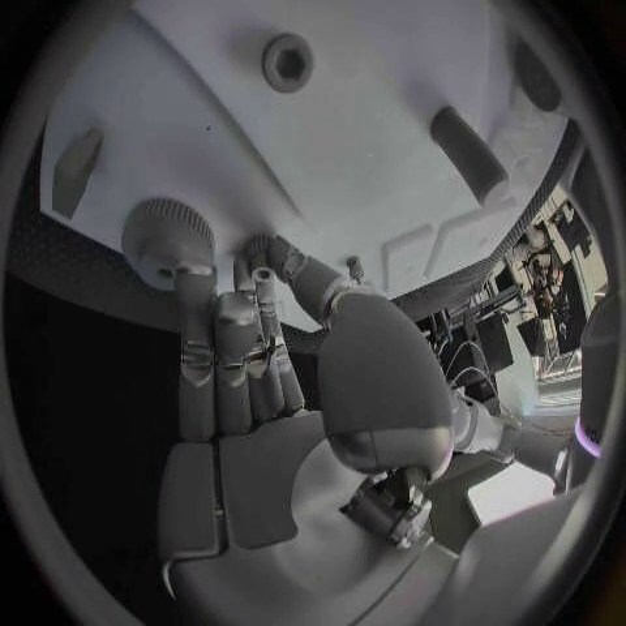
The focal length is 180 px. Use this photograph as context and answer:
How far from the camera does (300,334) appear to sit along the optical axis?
37.0 centimetres

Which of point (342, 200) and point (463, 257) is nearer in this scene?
point (342, 200)

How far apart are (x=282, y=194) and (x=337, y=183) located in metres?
0.03

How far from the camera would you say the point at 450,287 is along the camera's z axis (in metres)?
0.33

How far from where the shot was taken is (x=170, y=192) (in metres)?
0.07

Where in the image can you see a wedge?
(73, 171)

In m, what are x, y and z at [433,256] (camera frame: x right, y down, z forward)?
(0.147, -0.052, 0.171)

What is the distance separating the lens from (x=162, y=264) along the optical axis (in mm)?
76

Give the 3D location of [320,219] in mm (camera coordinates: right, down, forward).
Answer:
(7, -42, 95)

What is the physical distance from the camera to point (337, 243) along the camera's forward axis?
0.14 metres

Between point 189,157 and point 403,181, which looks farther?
point 403,181

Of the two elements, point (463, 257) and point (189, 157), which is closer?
point (189, 157)

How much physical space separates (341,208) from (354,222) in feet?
0.11

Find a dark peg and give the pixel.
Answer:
(468, 149)

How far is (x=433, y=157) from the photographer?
0.213 ft

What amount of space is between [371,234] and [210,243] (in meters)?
0.12

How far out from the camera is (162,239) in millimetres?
68

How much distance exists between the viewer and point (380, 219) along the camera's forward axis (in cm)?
11.9
